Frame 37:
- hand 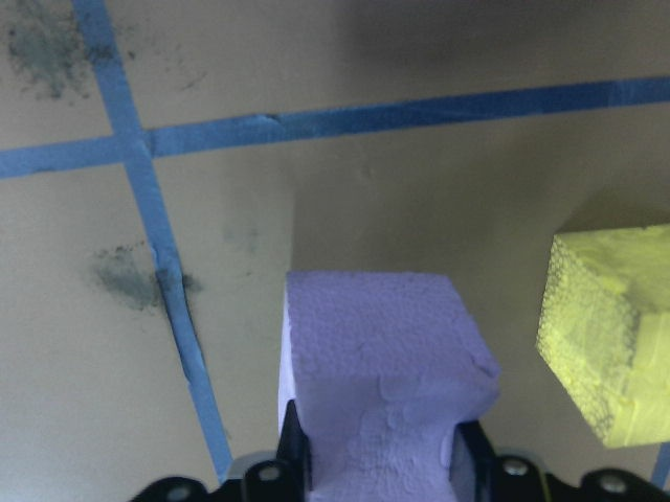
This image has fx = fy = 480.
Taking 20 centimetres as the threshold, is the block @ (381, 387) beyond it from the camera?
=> no
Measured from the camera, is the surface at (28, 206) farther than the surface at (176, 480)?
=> yes
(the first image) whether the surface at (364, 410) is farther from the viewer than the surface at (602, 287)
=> no
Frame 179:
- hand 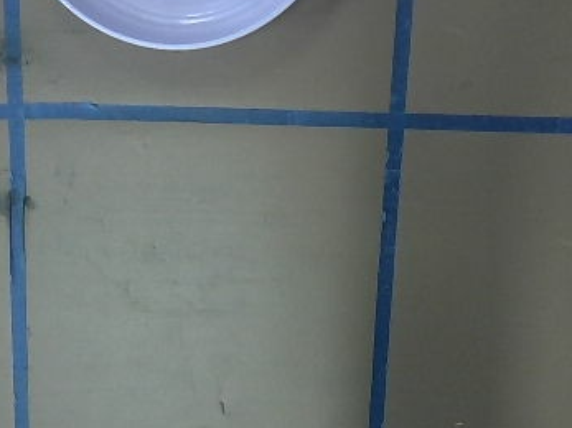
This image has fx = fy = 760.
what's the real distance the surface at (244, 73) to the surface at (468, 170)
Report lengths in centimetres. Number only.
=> 15.3
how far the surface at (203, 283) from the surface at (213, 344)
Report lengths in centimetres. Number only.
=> 4.2
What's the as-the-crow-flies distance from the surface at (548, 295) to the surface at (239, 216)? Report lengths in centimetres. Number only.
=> 20.4
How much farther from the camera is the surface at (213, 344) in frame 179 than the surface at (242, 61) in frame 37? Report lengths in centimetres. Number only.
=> 33.9
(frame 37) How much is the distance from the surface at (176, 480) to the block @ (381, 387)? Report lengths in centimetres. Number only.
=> 5.5
